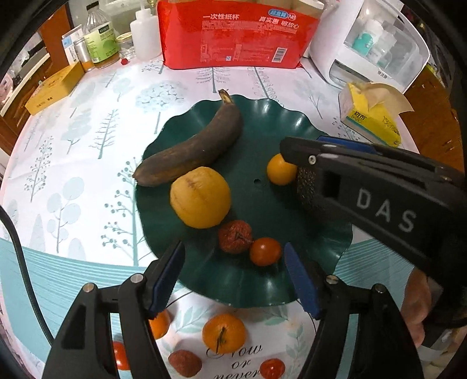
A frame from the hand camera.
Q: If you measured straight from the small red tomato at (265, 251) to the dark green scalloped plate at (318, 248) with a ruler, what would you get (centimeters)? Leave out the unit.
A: 6.8
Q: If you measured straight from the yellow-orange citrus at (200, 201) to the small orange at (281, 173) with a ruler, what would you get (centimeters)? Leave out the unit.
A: 8.4
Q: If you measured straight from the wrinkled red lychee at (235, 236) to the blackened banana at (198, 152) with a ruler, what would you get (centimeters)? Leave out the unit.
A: 8.3
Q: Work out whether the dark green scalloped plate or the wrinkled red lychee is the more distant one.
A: dark green scalloped plate
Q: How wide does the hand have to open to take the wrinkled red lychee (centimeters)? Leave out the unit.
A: 2.8
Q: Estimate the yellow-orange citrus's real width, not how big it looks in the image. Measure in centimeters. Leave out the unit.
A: 4.7
